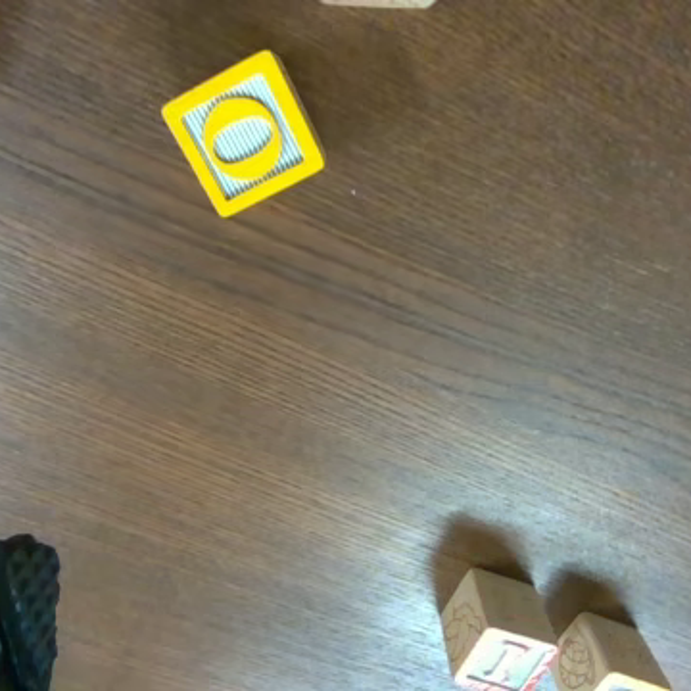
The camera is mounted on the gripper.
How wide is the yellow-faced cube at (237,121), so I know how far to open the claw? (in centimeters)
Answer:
3.0
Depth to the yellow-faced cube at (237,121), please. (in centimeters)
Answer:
15.1
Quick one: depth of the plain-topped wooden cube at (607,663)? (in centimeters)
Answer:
23.1
